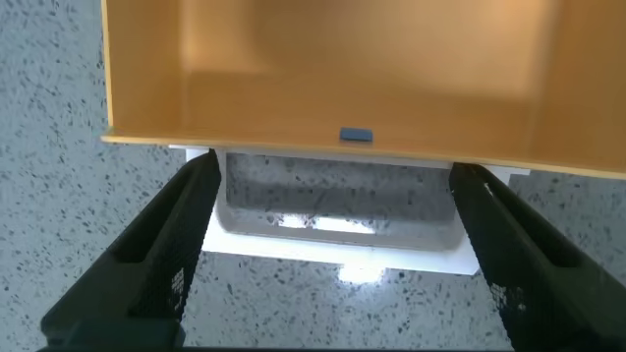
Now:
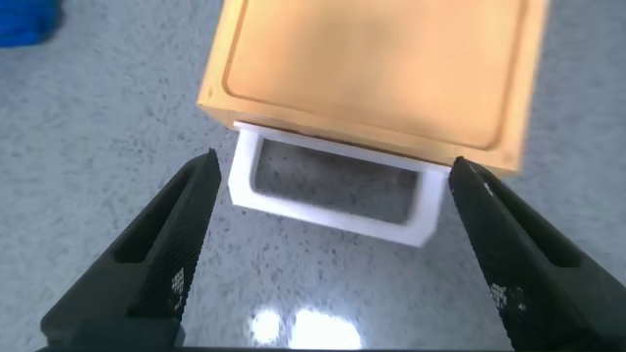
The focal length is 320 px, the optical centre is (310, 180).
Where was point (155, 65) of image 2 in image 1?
out of view
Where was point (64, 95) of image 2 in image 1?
out of view
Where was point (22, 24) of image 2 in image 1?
out of view
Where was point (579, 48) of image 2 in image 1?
out of view
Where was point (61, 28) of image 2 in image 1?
out of view
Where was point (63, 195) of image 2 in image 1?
out of view
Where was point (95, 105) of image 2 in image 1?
out of view
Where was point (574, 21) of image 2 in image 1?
out of view
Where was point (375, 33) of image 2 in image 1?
out of view
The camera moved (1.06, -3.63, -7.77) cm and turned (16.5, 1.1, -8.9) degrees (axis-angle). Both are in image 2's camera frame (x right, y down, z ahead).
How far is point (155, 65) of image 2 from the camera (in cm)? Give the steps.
Same point in image 1: out of view, so can't triangulate
Depth: about 28.2 cm
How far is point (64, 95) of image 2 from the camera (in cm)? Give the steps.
Same point in image 1: out of view, so can't triangulate
Depth: about 28.4 cm
